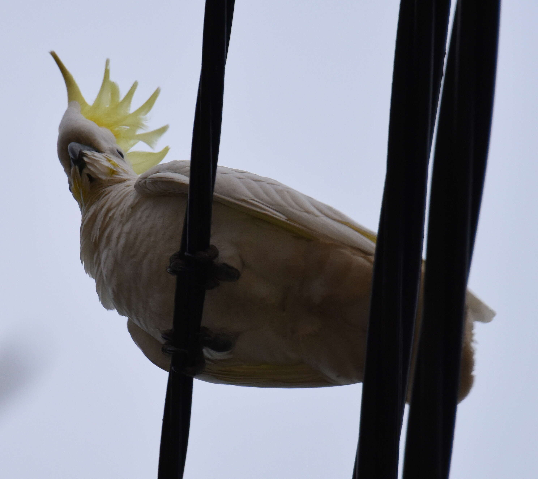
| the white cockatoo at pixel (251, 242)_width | 181 millimeters. |
